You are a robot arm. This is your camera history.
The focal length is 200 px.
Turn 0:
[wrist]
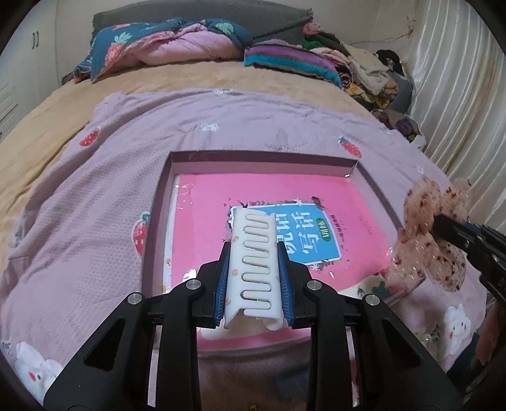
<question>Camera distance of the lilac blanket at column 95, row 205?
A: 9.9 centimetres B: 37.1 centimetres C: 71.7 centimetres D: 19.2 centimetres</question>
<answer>D: 19.2 centimetres</answer>
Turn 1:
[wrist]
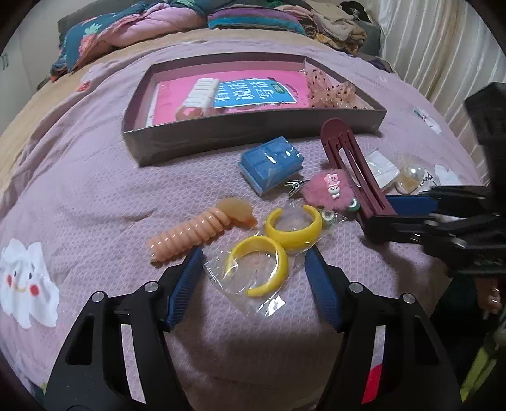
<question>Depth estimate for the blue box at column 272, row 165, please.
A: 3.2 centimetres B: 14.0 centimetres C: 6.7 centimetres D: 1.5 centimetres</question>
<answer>B: 14.0 centimetres</answer>
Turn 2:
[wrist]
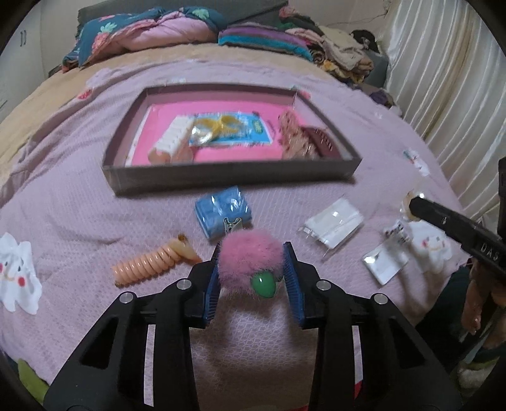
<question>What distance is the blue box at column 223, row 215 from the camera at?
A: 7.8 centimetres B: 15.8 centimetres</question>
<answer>B: 15.8 centimetres</answer>
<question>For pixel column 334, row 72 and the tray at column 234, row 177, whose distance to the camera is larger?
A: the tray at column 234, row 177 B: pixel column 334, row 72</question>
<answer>B: pixel column 334, row 72</answer>
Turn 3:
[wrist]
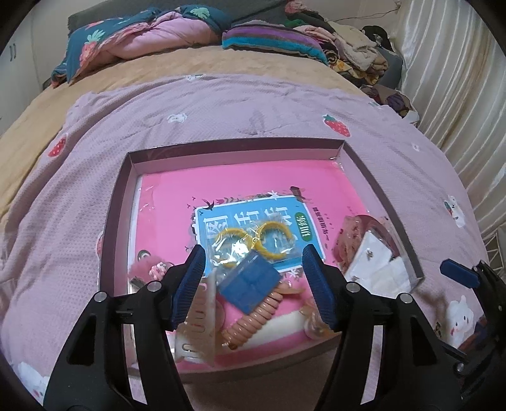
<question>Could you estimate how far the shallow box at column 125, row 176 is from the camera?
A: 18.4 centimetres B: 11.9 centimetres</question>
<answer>A: 18.4 centimetres</answer>
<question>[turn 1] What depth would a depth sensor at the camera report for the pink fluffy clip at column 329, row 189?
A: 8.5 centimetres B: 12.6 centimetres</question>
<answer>B: 12.6 centimetres</answer>
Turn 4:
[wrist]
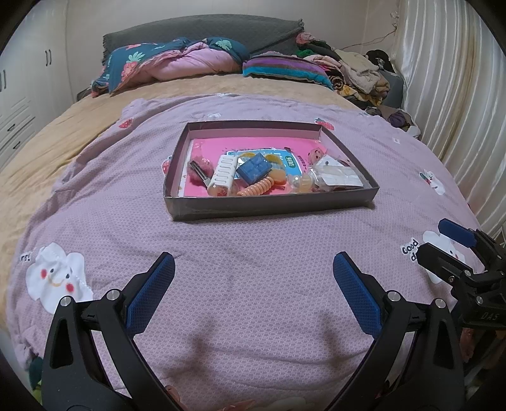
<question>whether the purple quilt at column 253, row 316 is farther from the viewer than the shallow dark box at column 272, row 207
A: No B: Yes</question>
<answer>A: No</answer>
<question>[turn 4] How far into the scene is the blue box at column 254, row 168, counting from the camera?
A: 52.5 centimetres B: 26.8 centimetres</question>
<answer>B: 26.8 centimetres</answer>
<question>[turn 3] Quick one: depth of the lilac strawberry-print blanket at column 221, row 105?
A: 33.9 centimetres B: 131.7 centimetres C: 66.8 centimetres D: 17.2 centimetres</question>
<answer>A: 33.9 centimetres</answer>
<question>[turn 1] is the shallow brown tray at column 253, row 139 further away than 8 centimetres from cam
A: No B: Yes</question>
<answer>B: Yes</answer>
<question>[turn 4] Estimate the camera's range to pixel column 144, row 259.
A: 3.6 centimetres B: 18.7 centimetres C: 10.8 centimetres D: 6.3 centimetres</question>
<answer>B: 18.7 centimetres</answer>
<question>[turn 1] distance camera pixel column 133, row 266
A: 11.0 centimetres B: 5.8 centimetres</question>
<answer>A: 11.0 centimetres</answer>
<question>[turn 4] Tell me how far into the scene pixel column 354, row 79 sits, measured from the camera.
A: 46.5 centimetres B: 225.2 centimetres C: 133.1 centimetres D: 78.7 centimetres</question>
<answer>C: 133.1 centimetres</answer>
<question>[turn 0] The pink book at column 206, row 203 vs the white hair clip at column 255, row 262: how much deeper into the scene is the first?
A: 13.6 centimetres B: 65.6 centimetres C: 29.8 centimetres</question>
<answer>A: 13.6 centimetres</answer>
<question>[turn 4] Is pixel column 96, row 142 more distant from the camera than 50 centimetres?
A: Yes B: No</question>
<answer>B: No</answer>
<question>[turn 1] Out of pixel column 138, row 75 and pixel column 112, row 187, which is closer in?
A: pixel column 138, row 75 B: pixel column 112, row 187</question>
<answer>B: pixel column 112, row 187</answer>
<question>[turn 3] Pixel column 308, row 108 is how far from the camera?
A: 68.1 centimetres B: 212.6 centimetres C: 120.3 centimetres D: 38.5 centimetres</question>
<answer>D: 38.5 centimetres</answer>
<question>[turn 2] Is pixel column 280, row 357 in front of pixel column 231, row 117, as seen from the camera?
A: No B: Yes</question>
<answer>B: Yes</answer>
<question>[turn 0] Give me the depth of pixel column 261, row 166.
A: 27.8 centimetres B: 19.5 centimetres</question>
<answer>A: 27.8 centimetres</answer>
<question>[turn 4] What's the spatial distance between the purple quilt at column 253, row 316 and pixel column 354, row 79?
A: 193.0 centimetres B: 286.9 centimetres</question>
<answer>A: 193.0 centimetres</answer>
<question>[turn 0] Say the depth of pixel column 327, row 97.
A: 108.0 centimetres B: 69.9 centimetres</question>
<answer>B: 69.9 centimetres</answer>
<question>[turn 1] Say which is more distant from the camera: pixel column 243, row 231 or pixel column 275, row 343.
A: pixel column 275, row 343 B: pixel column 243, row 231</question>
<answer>B: pixel column 243, row 231</answer>
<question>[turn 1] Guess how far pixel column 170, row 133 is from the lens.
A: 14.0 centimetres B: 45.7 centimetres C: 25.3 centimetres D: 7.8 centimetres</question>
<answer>A: 14.0 centimetres</answer>
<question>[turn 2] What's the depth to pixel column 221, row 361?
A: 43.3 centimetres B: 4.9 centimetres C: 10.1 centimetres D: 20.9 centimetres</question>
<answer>C: 10.1 centimetres</answer>
